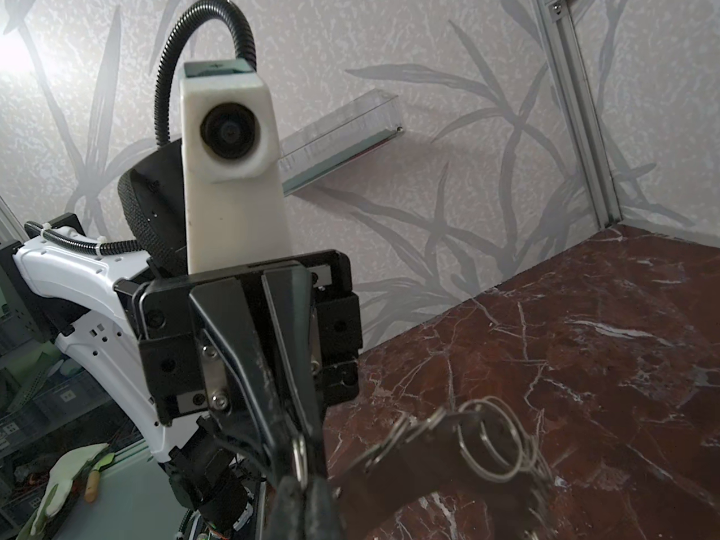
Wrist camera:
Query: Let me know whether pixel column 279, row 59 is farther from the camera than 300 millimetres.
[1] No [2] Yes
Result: 2
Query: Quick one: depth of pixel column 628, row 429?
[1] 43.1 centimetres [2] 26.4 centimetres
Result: 1
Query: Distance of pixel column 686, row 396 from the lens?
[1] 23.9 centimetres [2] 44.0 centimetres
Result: 2
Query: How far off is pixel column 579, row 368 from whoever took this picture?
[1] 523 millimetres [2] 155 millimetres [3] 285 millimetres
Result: 1
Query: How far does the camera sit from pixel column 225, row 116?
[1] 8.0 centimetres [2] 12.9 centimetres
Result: 2
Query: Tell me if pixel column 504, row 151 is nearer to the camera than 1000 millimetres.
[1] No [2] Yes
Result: 2
